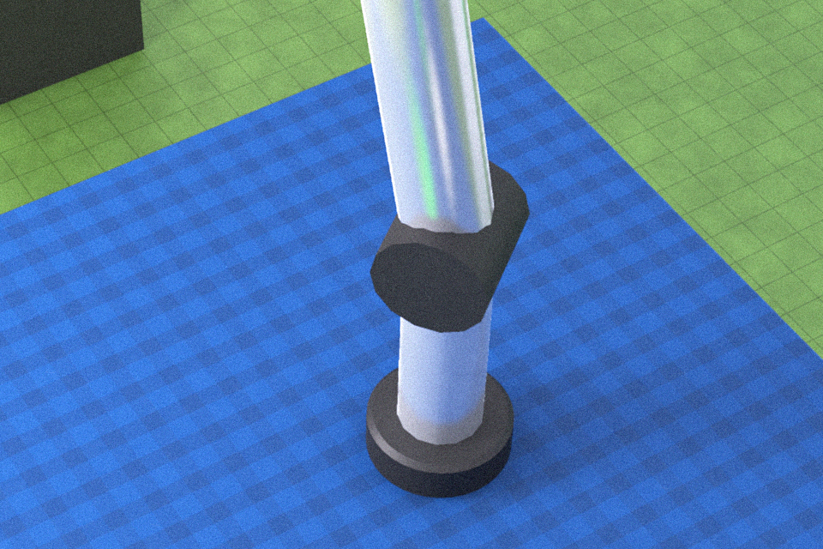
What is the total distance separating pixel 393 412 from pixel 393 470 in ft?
0.132

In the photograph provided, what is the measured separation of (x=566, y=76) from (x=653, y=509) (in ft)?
5.660

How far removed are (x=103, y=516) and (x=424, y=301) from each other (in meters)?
0.281

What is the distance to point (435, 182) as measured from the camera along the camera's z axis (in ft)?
4.199

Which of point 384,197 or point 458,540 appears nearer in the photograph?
point 458,540

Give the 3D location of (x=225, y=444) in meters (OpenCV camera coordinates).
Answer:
(-0.127, 0.116, 1.494)

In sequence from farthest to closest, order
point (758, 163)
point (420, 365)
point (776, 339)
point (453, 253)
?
1. point (758, 163)
2. point (776, 339)
3. point (420, 365)
4. point (453, 253)

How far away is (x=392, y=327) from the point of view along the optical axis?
1.571 m

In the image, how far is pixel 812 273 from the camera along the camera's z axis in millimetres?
2889

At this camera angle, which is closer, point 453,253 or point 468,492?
point 453,253

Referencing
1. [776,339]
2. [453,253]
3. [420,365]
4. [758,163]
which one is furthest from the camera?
[758,163]

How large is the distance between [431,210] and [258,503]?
27.7 centimetres

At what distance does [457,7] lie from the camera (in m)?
1.207

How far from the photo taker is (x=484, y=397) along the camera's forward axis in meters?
1.484

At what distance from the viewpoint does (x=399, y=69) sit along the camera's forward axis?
1224 millimetres

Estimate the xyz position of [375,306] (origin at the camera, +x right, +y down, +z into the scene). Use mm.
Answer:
(-26, 23, 1583)

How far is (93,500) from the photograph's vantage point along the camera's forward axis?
4.788ft

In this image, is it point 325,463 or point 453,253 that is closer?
point 453,253

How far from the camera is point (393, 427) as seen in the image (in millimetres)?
1464

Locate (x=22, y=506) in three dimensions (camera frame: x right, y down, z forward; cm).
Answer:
(-25.8, 15.4, 145.4)

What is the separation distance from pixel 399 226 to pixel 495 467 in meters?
0.224

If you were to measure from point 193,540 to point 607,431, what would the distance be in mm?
295

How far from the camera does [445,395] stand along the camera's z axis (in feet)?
4.651
